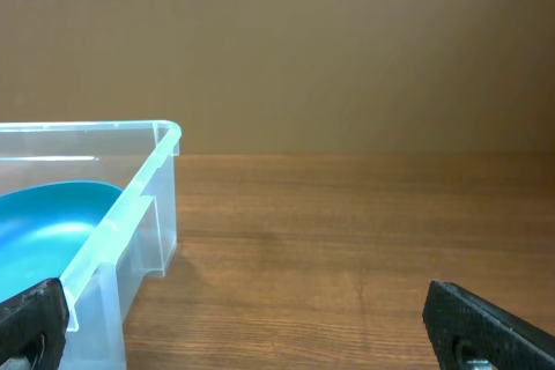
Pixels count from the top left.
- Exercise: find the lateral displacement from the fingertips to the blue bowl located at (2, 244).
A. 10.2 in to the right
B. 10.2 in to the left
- B
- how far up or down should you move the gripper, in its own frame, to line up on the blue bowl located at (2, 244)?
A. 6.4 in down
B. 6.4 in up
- A
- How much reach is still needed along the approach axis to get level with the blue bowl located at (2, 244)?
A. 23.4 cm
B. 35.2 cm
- A
